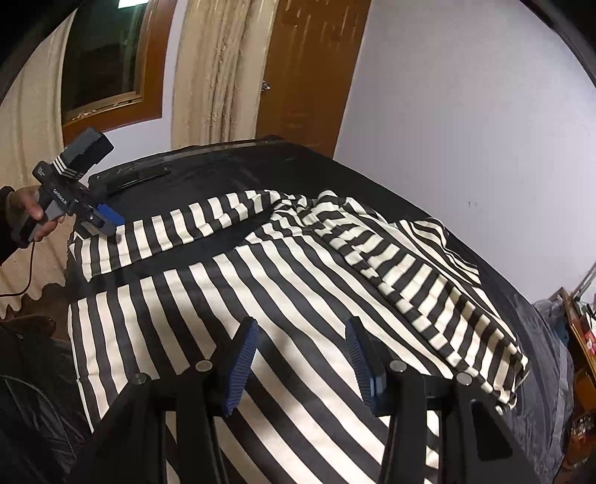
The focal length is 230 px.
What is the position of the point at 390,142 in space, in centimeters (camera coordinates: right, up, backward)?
(69.3, 93.7, -151.2)

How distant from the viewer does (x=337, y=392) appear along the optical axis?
0.17 m

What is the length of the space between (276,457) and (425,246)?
1.162ft

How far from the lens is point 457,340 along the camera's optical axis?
0.22 m

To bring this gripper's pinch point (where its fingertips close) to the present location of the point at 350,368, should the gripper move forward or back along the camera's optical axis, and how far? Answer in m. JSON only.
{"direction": "forward", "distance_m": 0.058}

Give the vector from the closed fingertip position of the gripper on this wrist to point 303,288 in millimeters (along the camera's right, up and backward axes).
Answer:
(2, 10, -120)

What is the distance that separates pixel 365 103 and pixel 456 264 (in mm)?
1770

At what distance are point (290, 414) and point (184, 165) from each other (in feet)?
1.80

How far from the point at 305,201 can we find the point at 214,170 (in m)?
0.24

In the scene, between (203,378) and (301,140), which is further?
(301,140)

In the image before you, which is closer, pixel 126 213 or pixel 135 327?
pixel 135 327

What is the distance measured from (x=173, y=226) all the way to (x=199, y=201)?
0.274ft

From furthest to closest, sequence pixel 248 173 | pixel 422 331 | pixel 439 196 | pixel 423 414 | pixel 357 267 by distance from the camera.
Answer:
1. pixel 439 196
2. pixel 248 173
3. pixel 357 267
4. pixel 422 331
5. pixel 423 414

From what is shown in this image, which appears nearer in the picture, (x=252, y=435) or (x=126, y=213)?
(x=252, y=435)

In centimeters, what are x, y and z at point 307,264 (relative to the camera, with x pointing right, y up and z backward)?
(0.9, -0.1, -27.7)

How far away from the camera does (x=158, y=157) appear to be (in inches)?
20.20

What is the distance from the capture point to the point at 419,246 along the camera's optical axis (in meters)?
0.34

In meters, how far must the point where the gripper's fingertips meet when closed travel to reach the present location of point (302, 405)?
0.08

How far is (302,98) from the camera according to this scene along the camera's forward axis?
129.9 centimetres

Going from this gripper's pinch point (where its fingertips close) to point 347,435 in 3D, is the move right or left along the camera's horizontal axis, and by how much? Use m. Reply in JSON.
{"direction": "right", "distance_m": 0.036}

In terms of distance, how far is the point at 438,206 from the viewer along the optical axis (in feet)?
4.64

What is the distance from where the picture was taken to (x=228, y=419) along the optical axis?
0.454 feet

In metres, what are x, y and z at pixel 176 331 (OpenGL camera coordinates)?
(-0.114, -0.063, -0.183)

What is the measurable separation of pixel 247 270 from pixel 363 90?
76.67 inches

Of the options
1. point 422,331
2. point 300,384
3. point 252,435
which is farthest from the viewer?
point 422,331

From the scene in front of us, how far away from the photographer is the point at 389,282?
0.27 meters

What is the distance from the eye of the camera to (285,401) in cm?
15.8
